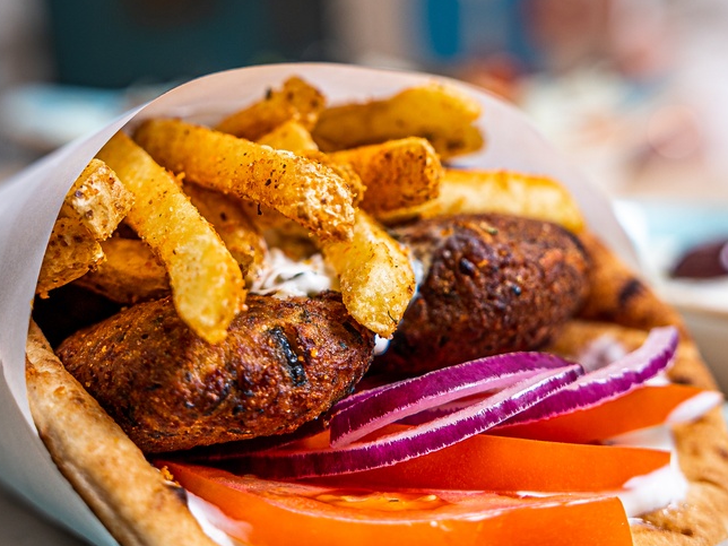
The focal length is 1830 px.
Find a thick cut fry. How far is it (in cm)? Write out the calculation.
Position in the image: (253, 173)
Edges: (138, 128), (353, 214)
Span in the image = sqrt((353 - 138)^2 + (214 - 128)^2) = 232 px
Physical span: about 3.7 cm
Distance = focal length * physical span / span in the image = 1830 * 3.7 / 232 = 29.2 cm
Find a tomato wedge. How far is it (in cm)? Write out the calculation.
Position in the image: (404, 523)
Edges: (173, 476), (631, 537)
Span in the image = sqrt((631 - 173)^2 + (537 - 476)^2) = 462 px
Physical span: about 7.2 cm
Distance = focal length * physical span / span in the image = 1830 * 7.2 / 462 = 28.5 cm
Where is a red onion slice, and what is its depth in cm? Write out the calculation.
Position in the image: (414, 433)
Edges: (258, 474), (572, 381)
Span in the image = sqrt((572 - 258)^2 + (474 - 381)^2) = 327 px
Physical span: about 5.4 cm
Distance = focal length * physical span / span in the image = 1830 * 5.4 / 327 = 30.2 cm
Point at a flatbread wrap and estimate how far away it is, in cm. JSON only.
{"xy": [393, 296], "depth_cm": 29.0}
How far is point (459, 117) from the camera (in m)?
0.325
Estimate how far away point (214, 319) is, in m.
0.270
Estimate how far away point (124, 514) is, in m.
0.279
